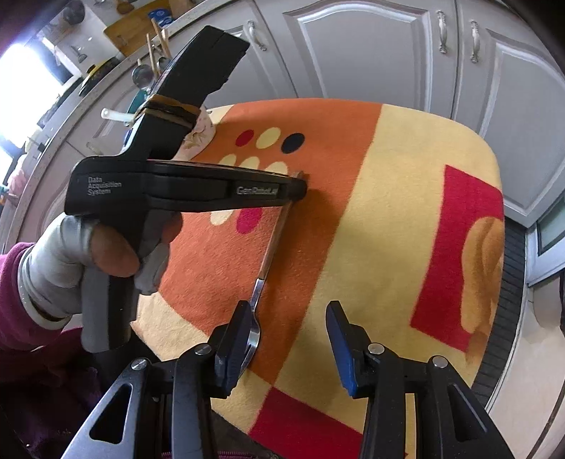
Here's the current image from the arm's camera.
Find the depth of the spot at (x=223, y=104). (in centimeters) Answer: 75.5 centimeters
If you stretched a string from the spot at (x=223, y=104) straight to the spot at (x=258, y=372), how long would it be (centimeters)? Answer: 89.1 centimeters
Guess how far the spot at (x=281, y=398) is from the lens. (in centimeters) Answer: 13.2 centimeters
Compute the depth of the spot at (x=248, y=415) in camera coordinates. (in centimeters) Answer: 13.1 centimeters
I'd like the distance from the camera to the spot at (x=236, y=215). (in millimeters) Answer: 227 millimeters
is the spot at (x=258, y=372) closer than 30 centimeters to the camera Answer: yes
